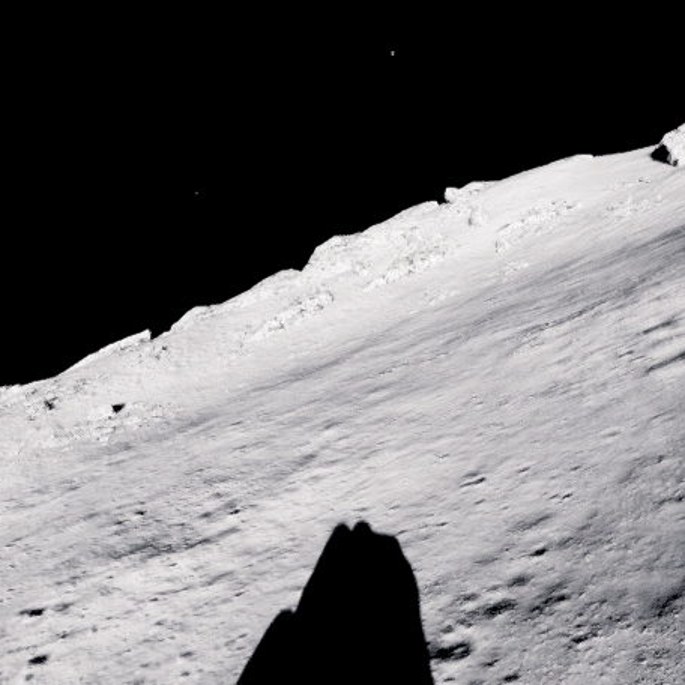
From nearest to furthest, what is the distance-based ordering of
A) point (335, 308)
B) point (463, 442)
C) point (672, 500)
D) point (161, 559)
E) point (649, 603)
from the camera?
1. point (649, 603)
2. point (672, 500)
3. point (463, 442)
4. point (161, 559)
5. point (335, 308)

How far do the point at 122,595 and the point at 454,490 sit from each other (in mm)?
12497

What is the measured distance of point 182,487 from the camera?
83.4 feet

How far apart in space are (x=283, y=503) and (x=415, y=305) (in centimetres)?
3549

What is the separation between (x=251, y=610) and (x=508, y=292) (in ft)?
114

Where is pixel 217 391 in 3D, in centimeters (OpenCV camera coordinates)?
(-1223, 480, 4776)

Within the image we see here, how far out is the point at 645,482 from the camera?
10698 mm

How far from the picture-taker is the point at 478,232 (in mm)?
64261

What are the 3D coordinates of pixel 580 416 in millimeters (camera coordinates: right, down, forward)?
(7582, 2363, 14950)

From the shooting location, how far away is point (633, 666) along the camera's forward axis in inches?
278

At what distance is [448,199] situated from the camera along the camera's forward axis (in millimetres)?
76295

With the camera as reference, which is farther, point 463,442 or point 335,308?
point 335,308

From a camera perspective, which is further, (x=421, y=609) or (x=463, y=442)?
(x=463, y=442)

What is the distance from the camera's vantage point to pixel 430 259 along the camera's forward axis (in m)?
61.3

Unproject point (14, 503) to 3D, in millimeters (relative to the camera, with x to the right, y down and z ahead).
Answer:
(-23028, 11375, 34815)

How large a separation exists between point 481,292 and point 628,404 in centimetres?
3358

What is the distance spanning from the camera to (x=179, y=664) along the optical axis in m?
13.0

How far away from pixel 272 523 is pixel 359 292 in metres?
46.3

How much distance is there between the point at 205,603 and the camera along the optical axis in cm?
1539

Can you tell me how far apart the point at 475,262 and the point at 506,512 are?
48.2 m

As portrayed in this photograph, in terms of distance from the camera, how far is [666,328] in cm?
1711

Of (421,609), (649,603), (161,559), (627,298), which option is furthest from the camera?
(627,298)

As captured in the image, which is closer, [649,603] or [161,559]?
[649,603]
